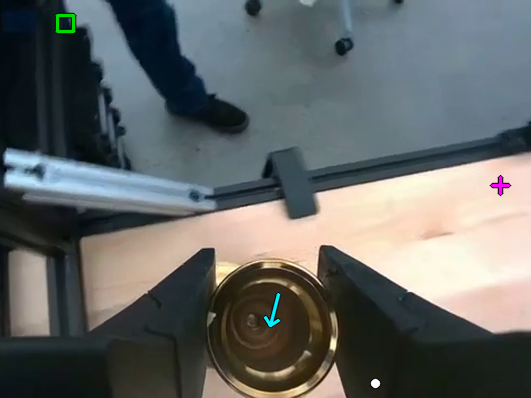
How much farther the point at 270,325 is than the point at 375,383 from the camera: 22 millimetres.
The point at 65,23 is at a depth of 334 millimetres.
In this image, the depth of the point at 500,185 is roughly 338 millimetres.
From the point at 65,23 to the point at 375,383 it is 399 millimetres.
